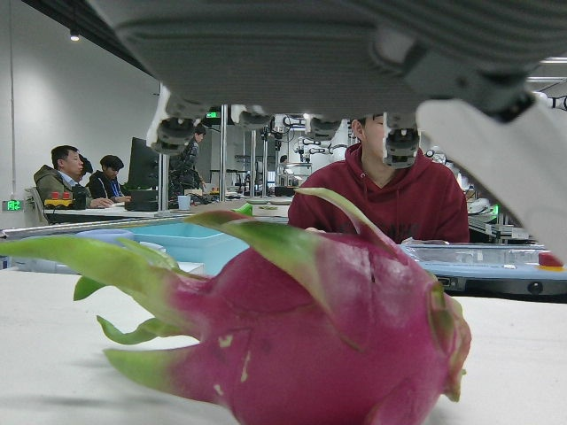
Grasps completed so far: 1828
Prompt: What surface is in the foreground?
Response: A white tabletop

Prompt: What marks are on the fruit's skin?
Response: It has a few small, pale, scar-like marks on its skin.

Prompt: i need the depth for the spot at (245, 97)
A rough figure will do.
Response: approx. 94 mm

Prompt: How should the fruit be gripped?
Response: Gently, around its rounded body

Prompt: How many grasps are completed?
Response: 1828 grasps

